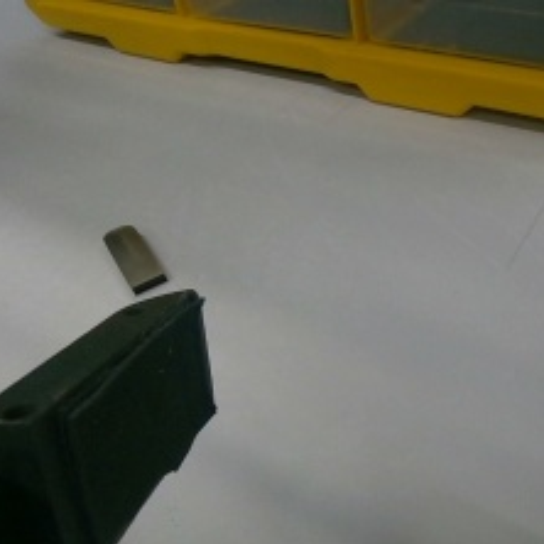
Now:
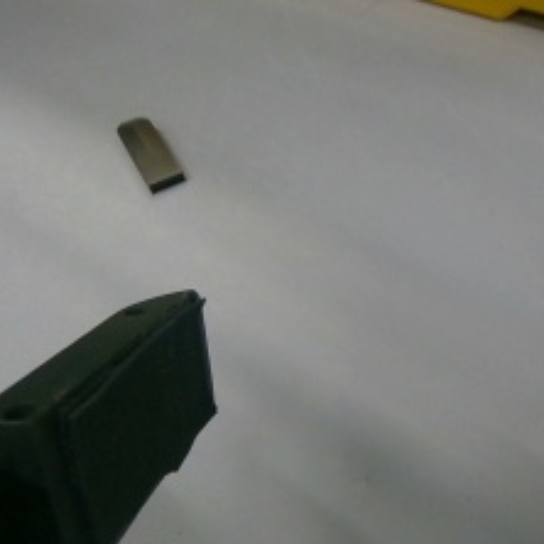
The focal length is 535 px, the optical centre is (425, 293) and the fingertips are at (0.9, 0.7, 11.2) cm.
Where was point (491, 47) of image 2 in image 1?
[450, 141]
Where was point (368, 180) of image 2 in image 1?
[340, 269]
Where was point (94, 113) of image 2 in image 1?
[81, 224]
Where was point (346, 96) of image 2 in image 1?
[318, 194]
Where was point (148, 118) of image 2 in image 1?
[133, 225]
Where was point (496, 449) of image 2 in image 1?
[469, 520]
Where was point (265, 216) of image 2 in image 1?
[243, 309]
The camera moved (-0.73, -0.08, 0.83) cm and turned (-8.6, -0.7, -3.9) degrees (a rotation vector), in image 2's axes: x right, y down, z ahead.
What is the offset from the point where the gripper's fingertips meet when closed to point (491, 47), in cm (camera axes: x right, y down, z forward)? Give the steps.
In image 1: (450, 141)
Lens distortion: small
Corrected for the turn = (450, 141) rotated by (8.6, 0.7, 3.9) degrees = (472, 52)
Disparity in x = 472 - 491 = -19 px
Pixels from centre = 472 - 425 = 47 px
Depth = (focal length * move right - pixels from centre * move ahead) / disparity = (535 * (-0.73) - 47 * 0.83) / (-19) = (-390.55 - 39.01) / (-19) = -429.56 / (-19) = 22.6 cm
Right of the camera = (x - centre x) * depth / focal length = (491 - 425) * 22.6 / 535 = 2.8 cm
Down from the camera = (y - centre y) * depth / focal length = (47 - 293) * 22.6 / 535 = -10.4 cm
Offset = (right, down, depth) - fingertips = (2.8, -10.4, 22.6) - (0.9, 0.7, 11.2) = (1.9, -11.1, 11.4) cm
Between the fingers? no
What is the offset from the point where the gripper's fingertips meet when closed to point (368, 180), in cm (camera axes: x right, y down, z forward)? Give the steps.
In image 1: (340, 269)
Lens distortion: small
Corrected for the turn = (340, 269) rotated by (8.6, 0.7, 3.9) degrees = (350, 182)
Disparity in x = 350 - 368 = -18 px
Pixels from centre = 350 - 425 = -75 px
Depth = (focal length * move right - pixels from centre * move ahead) / disparity = (535 * (-0.73) - (-75) * 0.83) / (-18) = (-390.55 - (-62.25)) / (-18) = -328.3 / (-18) = 18.2 cm
Right of the camera = (x - centre x) * depth / focal length = (368 - 425) * 18.2 / 535 = -1.9 cm
Down from the camera = (y - centre y) * depth / focal length = (180 - 293) * 18.2 / 535 = -3.8 cm
Offset = (right, down, depth) - fingertips = (-1.9, -3.8, 18.2) - (0.9, 0.7, 11.2) = (-2.8, -4.5, 7.0) cm
Between the fingers? no
